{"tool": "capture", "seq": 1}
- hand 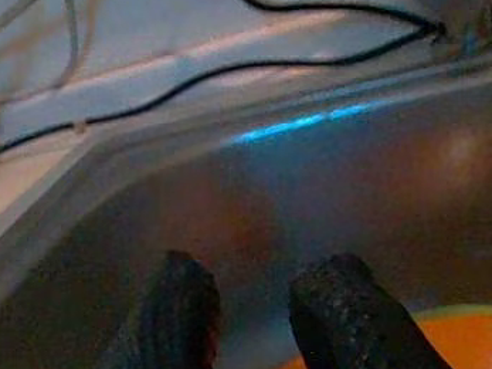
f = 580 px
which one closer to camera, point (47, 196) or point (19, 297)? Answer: Point (19, 297)
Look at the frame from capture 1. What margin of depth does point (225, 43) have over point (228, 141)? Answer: 7.2 centimetres
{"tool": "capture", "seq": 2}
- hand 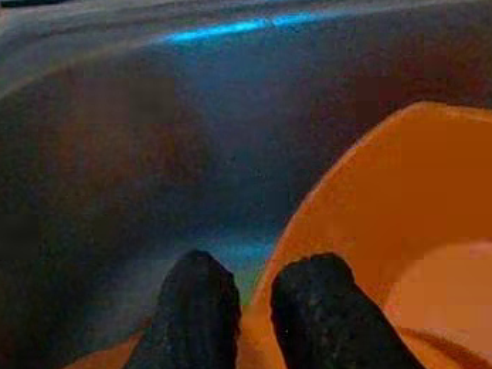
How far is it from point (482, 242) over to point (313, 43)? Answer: 13.8 centimetres
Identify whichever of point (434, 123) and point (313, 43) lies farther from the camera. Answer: Point (313, 43)
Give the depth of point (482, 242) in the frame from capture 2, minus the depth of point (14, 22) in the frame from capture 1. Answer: -18.6 centimetres
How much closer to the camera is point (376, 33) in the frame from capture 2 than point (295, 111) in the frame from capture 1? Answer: 4.9 centimetres
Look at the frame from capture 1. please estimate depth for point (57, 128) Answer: 46.9 centimetres
